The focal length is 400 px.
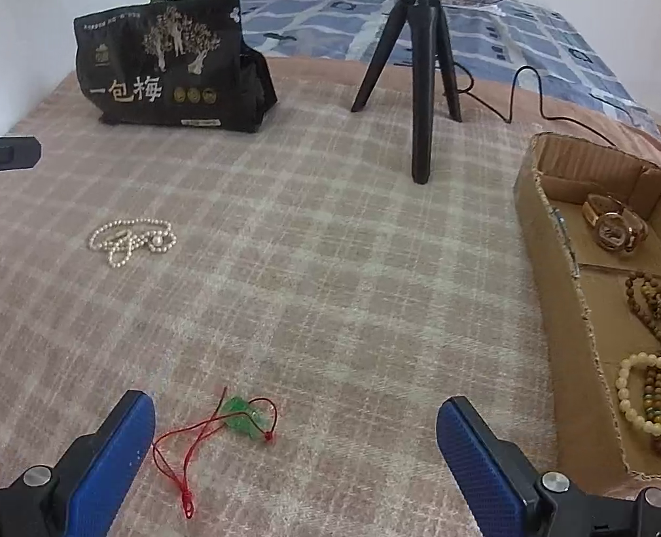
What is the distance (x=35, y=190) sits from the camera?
1.112 ft

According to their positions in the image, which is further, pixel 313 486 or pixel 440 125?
pixel 440 125

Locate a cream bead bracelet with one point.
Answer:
[649, 393]

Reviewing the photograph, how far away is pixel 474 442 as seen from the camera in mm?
87

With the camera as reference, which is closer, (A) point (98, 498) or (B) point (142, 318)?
(A) point (98, 498)

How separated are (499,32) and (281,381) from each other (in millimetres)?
899

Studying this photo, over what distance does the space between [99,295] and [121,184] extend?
0.13 m

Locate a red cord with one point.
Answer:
(233, 422)

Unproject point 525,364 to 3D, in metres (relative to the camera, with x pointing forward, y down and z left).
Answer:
(0.218, 0.056, -0.119)

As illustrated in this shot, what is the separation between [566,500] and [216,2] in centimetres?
40.0

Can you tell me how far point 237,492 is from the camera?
173mm

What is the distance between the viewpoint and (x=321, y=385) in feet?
0.70

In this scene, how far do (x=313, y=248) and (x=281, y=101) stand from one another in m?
0.23

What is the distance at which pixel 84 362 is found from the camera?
8.56 inches

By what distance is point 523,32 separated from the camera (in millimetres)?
786

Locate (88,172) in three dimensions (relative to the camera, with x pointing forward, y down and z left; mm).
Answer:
(354, -103, 248)

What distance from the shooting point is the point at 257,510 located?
16.7 cm

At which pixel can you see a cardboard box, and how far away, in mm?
[551, 249], 217 mm

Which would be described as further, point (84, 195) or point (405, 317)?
point (84, 195)

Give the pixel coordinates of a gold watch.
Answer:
(613, 223)

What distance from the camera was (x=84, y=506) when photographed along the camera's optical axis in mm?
58
